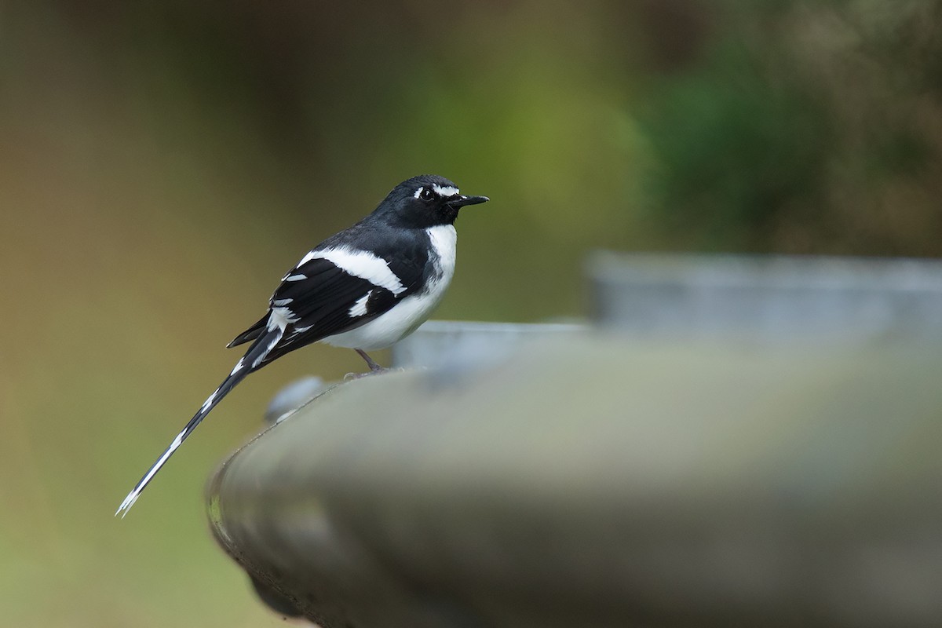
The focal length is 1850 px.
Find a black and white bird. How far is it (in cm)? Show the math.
Pixel: (352, 290)
Opposite edges: (115, 513), (485, 197)
Span in pixels = √((485 - 115)² + (513 - 197)²) = 487 px
Real span ≈ 23.0 cm
Depth = focal length · real span / span in pixels = 1850 · 23.0 / 487 = 87.4 cm
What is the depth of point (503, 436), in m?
0.489
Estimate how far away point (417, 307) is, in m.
0.886
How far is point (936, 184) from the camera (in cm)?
101.3
